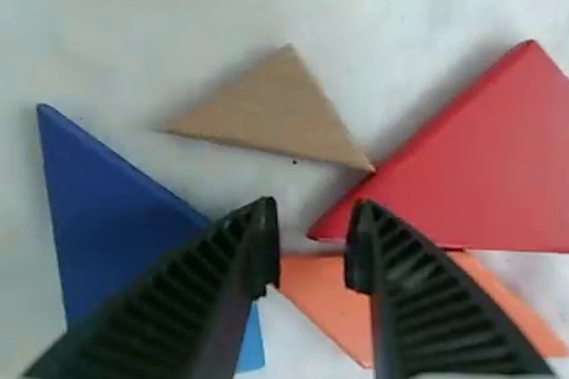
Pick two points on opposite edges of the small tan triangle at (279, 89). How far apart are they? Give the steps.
Real size ≈ 2.6 cm
Edges: (266, 151), (289, 46)
Size in pixels = √((289 − 266)² + (151 − 46)²) = 107 px
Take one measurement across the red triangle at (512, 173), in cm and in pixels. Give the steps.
Real size ≈ 5.0 cm
Edges: (509, 250), (518, 45)
Size in pixels = √((518 − 509)² + (250 − 45)²) = 205 px
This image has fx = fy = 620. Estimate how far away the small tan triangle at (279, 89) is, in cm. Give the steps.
Depth = focal length × real size / size in pixels = 620 × 2.6 / 107 = 15.1 cm
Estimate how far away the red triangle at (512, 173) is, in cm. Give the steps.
Depth = focal length × real size / size in pixels = 620 × 5.0 / 205 = 15.1 cm
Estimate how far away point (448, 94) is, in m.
0.156
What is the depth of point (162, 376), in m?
0.084
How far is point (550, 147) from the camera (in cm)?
15.1
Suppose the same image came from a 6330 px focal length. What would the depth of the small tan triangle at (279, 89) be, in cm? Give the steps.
Depth = focal length × real size / size in pixels = 6330 × 2.6 / 107 = 153.8 cm
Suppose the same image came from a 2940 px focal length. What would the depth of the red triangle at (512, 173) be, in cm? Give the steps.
Depth = focal length × real size / size in pixels = 2940 × 5.0 / 205 = 71.7 cm
